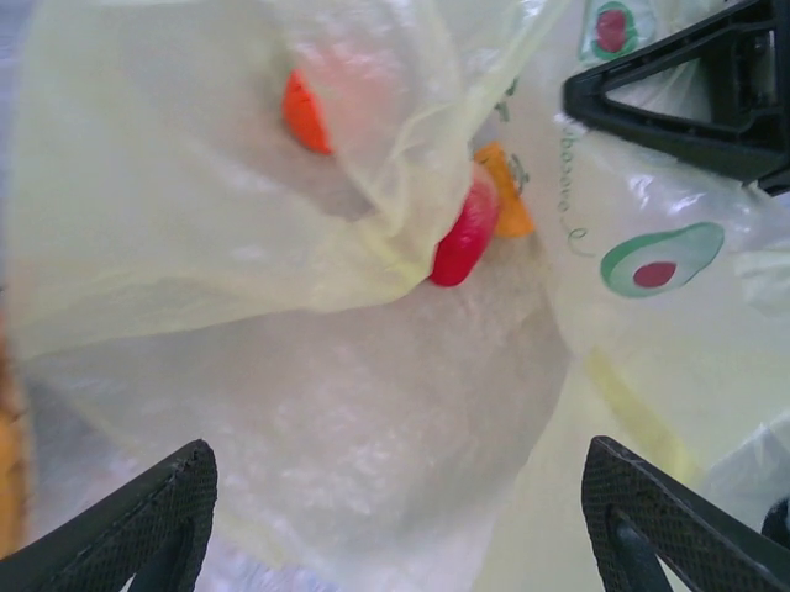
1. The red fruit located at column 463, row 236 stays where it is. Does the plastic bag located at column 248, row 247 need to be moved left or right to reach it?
right
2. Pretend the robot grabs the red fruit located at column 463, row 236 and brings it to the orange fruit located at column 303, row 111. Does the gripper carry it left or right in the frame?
left
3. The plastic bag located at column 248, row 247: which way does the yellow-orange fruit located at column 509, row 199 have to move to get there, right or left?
left
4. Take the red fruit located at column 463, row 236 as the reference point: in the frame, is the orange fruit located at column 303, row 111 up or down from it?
up
